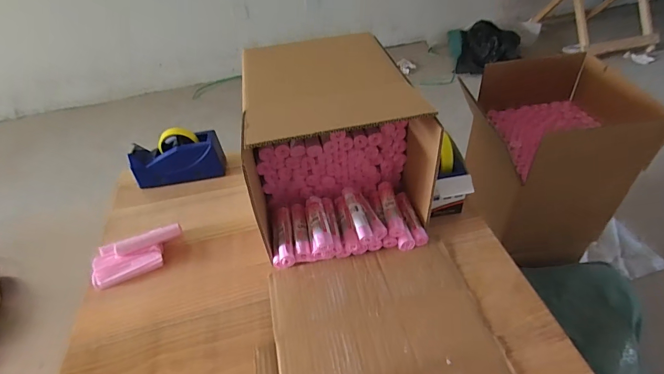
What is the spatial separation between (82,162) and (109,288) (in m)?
1.50

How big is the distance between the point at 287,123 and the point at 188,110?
1.82m

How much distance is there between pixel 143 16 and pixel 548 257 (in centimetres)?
241.8

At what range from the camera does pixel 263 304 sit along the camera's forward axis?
2.079 ft

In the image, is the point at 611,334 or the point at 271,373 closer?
the point at 271,373

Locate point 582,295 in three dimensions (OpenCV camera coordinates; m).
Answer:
(0.588, 0.255, 0.866)

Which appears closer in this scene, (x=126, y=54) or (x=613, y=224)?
(x=613, y=224)

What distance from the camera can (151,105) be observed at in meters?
2.06

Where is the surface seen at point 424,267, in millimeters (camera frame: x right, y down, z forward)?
(165, 144, 661)

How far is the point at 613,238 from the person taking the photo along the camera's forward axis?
50.49 inches

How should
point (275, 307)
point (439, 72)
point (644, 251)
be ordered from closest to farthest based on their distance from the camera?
1. point (275, 307)
2. point (644, 251)
3. point (439, 72)

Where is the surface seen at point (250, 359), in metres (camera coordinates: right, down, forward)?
(-0.128, 0.271, 0.579)

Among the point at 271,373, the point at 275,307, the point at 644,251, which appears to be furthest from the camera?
the point at 644,251

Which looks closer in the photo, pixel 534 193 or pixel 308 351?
pixel 308 351

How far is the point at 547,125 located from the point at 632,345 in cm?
52.0

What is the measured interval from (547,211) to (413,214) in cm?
37.1

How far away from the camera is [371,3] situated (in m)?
2.33

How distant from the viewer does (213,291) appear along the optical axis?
2.146 ft

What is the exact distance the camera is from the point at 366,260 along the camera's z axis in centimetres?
68.5

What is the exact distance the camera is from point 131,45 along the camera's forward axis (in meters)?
2.16

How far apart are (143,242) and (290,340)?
346 millimetres

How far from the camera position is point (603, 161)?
0.75 metres

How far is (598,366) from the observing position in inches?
29.92
